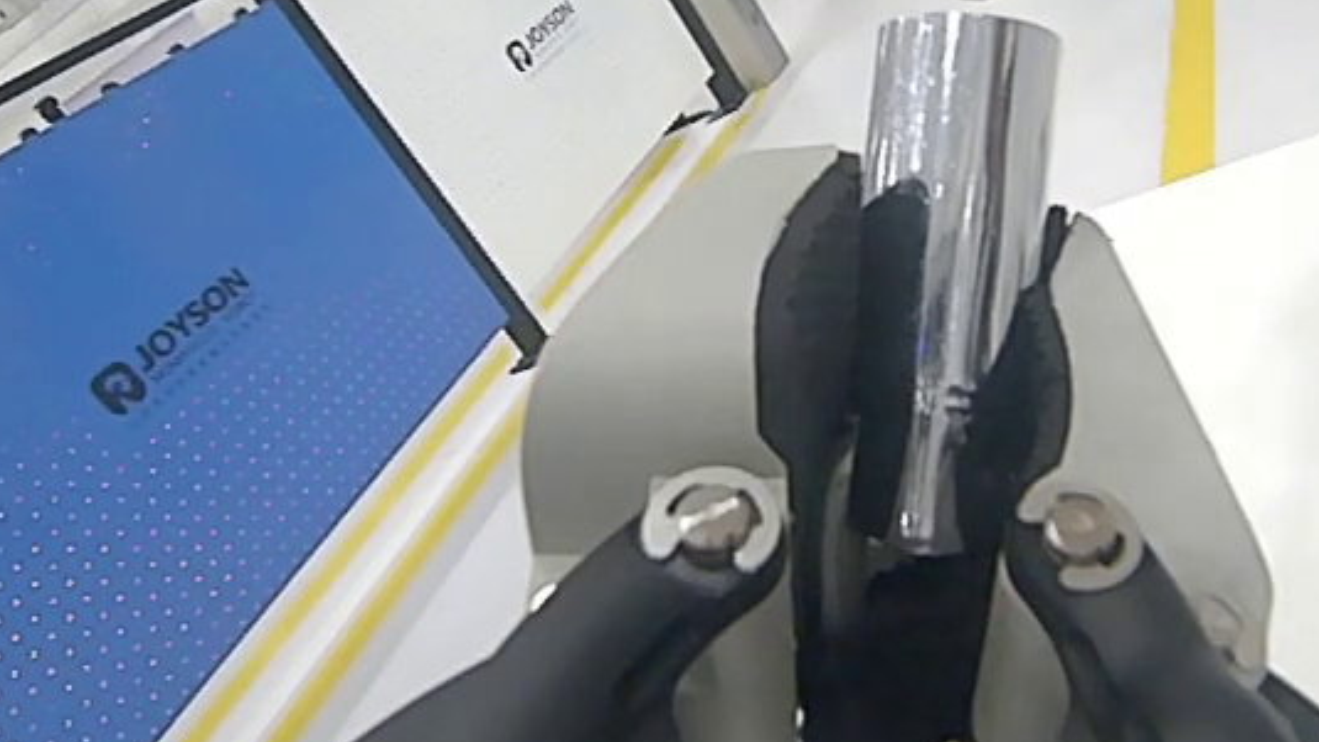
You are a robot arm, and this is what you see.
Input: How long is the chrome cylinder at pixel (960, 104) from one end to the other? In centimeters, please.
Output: 5 cm
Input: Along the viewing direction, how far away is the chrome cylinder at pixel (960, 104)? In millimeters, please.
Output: 116 mm
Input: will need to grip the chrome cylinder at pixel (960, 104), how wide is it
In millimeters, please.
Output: 14 mm
